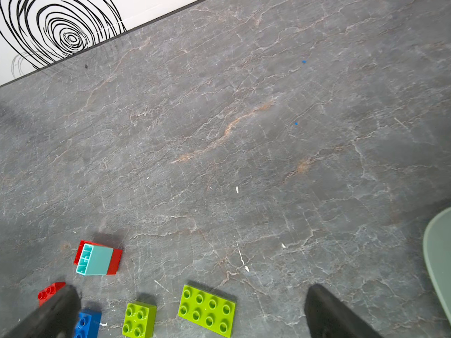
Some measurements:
Operator: What tool-frame translation puts the tip on the blue brick at pixel (86,332)?
Robot: Travel 13.8 cm left, 22.6 cm down and 10.8 cm forward.
Operator: What's the lateral misalignment of the small lime brick at pixel (141,312) relative to the jaws?
Robot: My estimate is 6.3 cm left.
Operator: distance from camera to the small lime brick at pixel (141,312)?
Robot: The depth is 27.4 cm.
Operator: What vertical jog, in the end effector's frame, puts the fingertips in line with the small lime brick at pixel (141,312)?
Robot: Looks like 18.5 cm down.
